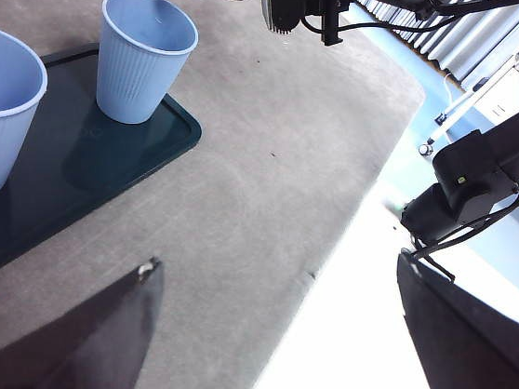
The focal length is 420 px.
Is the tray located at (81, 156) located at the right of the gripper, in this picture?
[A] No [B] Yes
[A]
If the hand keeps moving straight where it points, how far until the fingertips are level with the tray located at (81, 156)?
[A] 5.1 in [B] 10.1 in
[B]
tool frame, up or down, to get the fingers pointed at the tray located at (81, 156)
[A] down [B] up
[A]
